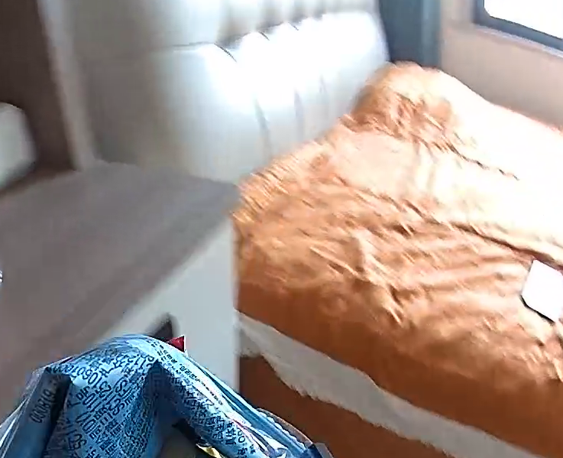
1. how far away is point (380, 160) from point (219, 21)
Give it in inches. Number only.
22.7
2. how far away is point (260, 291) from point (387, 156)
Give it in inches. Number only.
25.6
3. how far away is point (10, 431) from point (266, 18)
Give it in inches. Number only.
41.9
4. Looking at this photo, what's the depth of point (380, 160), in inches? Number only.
48.1
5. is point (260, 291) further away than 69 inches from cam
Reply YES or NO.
NO
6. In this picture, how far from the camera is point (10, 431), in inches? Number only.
2.9
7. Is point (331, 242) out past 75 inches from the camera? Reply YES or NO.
NO
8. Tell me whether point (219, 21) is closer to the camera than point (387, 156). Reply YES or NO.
YES
